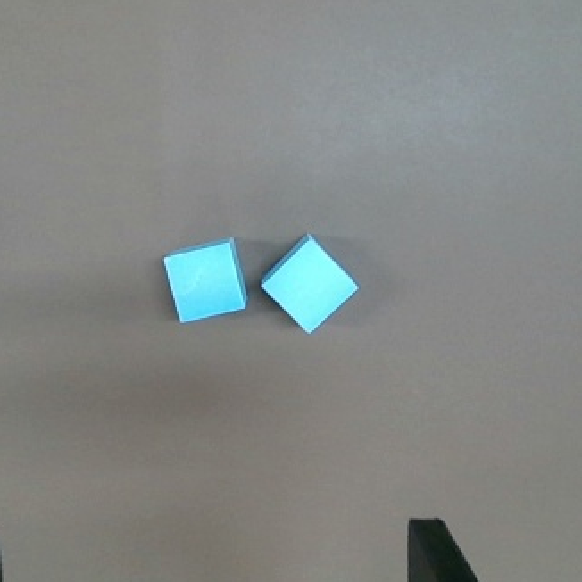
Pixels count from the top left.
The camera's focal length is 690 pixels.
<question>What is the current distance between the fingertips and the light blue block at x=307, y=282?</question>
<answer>Distance is 0.450 m.</answer>
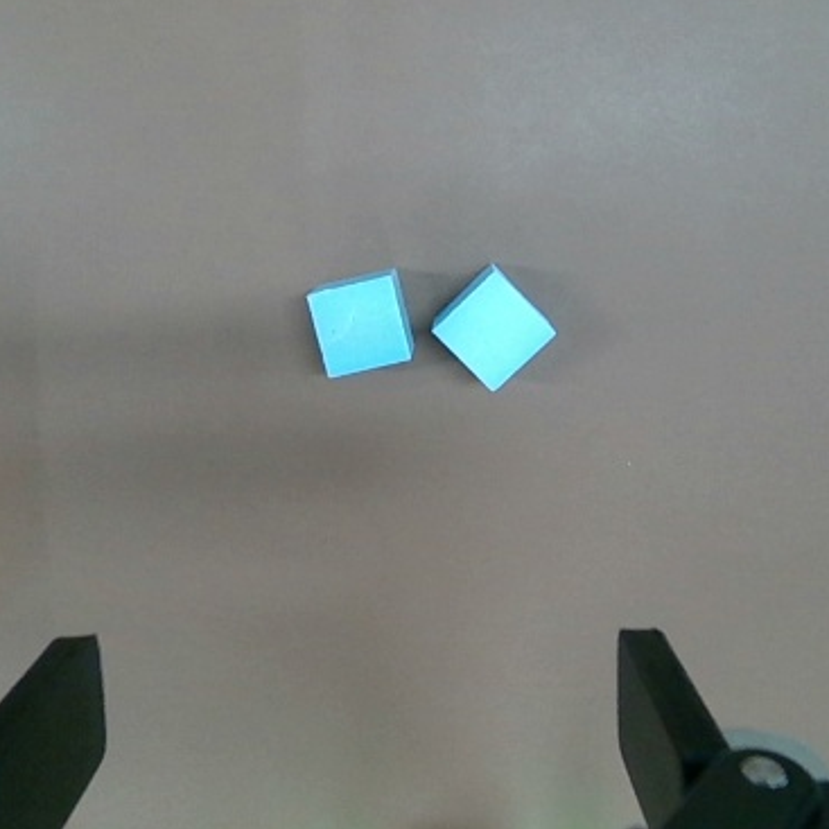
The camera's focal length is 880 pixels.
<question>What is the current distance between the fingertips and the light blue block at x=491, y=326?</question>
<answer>Distance is 0.443 m.</answer>
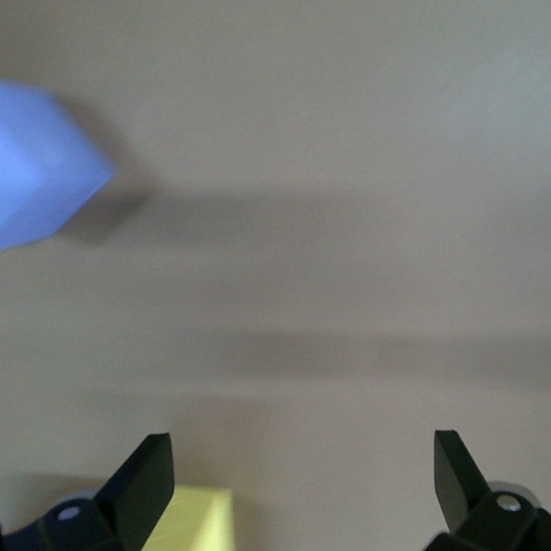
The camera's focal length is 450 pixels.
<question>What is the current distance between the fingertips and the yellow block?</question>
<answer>Distance is 0.165 m.</answer>
